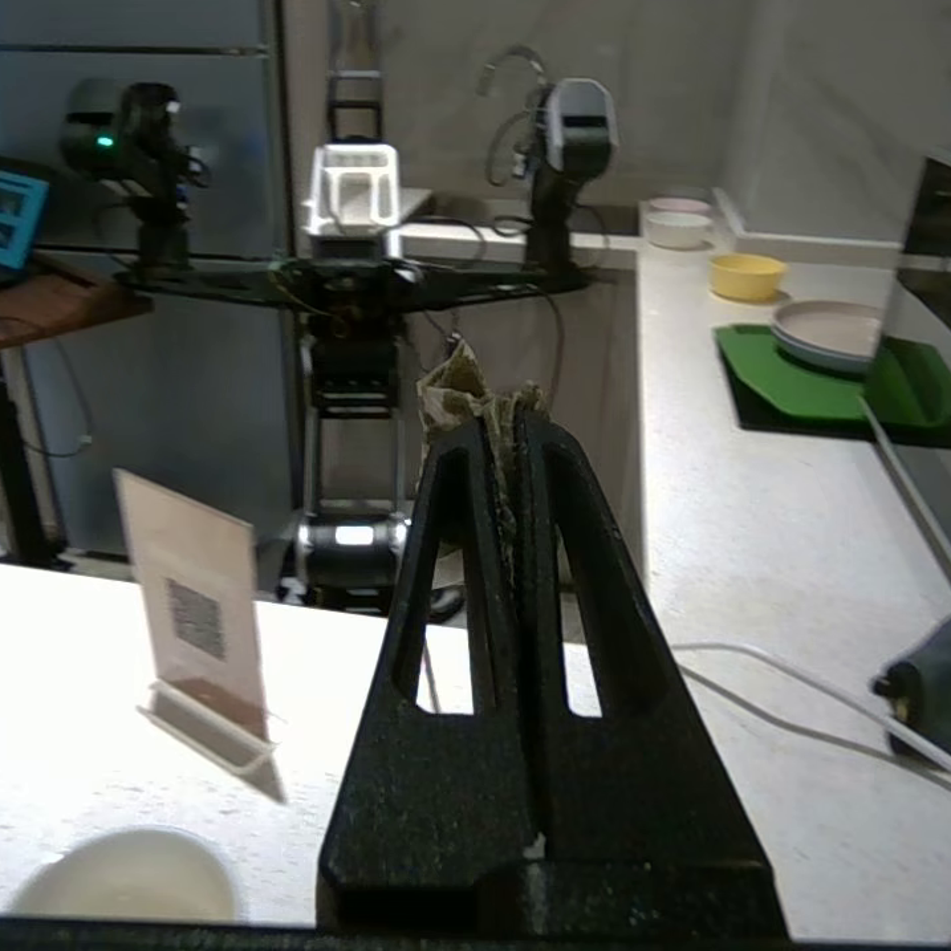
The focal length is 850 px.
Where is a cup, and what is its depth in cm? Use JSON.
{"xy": [126, 880], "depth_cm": 33.9}
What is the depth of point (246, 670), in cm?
48.1
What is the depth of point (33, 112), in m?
1.619
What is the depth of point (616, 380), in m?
1.551
